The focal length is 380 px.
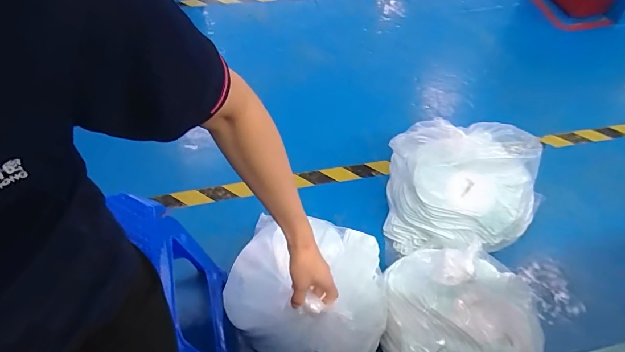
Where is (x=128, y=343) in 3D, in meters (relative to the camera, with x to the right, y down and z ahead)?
(-0.188, 0.171, 0.387)

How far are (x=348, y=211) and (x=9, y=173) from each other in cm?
98.2

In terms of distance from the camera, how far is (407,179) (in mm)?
958

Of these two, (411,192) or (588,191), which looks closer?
(411,192)

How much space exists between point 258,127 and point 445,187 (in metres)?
0.604

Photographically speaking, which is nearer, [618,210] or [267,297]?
[267,297]

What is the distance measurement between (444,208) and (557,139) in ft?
2.212

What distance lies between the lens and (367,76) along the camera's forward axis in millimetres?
1703

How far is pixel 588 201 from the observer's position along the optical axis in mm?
1185

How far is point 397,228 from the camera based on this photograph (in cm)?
104.8

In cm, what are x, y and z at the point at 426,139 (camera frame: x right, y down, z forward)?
(28.6, -9.1, 95.3)

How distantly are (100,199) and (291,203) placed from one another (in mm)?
213

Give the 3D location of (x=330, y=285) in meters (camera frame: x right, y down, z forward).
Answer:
(0.027, 0.161, 0.559)

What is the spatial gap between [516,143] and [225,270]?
2.562 ft

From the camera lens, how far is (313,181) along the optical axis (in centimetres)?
119.4

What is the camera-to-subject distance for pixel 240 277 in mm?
784

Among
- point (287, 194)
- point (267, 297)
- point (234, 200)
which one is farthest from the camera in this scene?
point (234, 200)

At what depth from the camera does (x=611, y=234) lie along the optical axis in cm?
114.4

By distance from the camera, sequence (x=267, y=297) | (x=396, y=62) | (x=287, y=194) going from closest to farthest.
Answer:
(x=287, y=194)
(x=267, y=297)
(x=396, y=62)

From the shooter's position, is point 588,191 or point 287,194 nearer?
point 287,194

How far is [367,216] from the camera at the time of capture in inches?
44.09

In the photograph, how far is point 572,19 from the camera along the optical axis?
1790mm

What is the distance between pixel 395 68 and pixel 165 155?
0.993 meters
